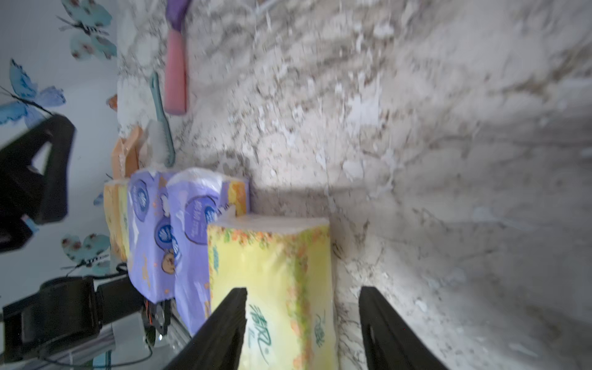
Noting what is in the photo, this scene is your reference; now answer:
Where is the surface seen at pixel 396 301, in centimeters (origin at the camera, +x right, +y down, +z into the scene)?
(6.1, 6.7, 12.6)

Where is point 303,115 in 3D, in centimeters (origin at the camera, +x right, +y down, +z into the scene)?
(0.5, -5.1, 16.5)

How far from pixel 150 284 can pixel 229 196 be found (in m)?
0.149

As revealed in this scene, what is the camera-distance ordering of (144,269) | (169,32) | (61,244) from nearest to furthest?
(144,269), (169,32), (61,244)

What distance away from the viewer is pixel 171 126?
32.0 centimetres

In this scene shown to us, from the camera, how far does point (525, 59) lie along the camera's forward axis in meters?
0.091

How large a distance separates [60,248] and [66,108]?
314 mm

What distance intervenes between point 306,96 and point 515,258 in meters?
0.151

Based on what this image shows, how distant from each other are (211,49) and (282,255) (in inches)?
9.60

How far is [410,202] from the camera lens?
0.121 metres

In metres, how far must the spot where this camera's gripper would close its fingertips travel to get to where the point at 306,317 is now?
0.030

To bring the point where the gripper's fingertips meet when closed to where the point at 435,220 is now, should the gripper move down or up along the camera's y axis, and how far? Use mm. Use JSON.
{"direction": "up", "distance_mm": 32}

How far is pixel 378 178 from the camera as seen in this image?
0.431 feet

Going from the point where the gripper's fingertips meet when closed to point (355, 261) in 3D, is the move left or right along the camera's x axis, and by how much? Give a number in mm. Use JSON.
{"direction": "right", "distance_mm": 39}

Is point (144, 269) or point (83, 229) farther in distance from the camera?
point (83, 229)

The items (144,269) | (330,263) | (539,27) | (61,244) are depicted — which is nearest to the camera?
(539,27)

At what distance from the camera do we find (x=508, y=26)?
9.4 cm

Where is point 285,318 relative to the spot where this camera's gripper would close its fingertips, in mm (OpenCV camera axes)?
(-8, 22, 24)

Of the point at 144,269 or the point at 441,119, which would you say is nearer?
the point at 441,119

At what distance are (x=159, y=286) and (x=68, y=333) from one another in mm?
179

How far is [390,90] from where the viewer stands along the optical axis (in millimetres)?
126

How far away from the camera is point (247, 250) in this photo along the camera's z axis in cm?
13.3

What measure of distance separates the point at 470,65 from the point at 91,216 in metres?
0.767

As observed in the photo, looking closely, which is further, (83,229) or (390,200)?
(83,229)

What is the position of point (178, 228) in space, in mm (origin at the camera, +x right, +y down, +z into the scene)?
(-116, 40, 201)

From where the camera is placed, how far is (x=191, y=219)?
19.4 centimetres

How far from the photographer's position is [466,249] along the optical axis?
0.346 feet
